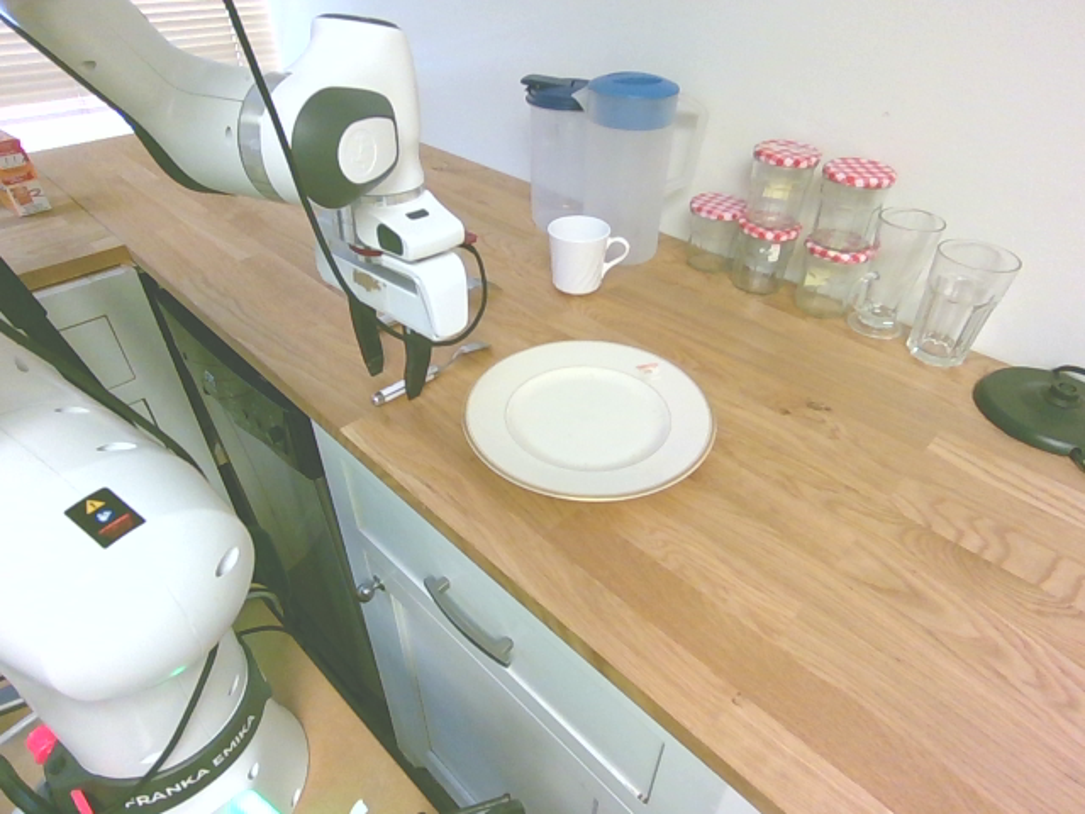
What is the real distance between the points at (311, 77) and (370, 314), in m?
0.28
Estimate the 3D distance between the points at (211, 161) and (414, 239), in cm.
15.8
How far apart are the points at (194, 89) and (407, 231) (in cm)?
17.9
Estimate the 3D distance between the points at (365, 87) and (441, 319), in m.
0.19
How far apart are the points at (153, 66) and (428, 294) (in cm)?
24.7
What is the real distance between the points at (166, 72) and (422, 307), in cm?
25.2
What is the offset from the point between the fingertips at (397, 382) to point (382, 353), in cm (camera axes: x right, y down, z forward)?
-2.0, -3.3, 1.3
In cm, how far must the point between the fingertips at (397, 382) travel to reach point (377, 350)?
4.3
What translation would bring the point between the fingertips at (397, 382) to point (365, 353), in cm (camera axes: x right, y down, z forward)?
-3.5, -3.1, -0.1
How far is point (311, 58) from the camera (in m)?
0.48
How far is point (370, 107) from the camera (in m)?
0.48
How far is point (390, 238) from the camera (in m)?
0.57
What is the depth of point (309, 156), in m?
0.46
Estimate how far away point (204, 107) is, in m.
0.47
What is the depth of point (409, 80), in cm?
54.4
